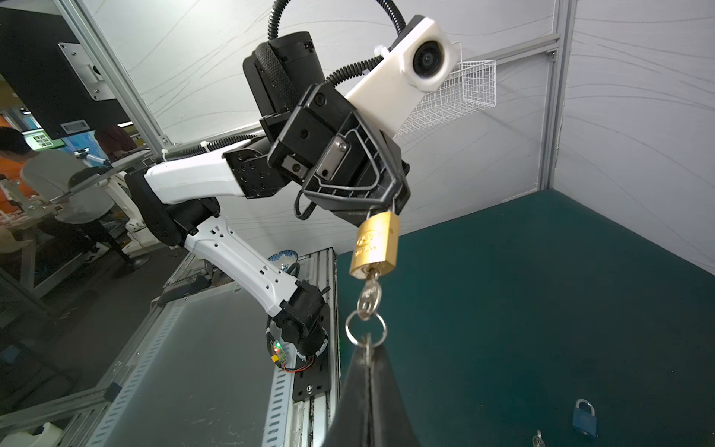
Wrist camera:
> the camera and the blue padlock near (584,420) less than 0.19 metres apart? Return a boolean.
False
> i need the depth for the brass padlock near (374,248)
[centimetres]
11 centimetres
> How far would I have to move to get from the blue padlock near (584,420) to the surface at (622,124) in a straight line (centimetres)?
57 centimetres
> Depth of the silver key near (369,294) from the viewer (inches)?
4 inches
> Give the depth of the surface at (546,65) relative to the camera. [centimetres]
67 centimetres
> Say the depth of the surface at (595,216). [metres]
0.66 metres
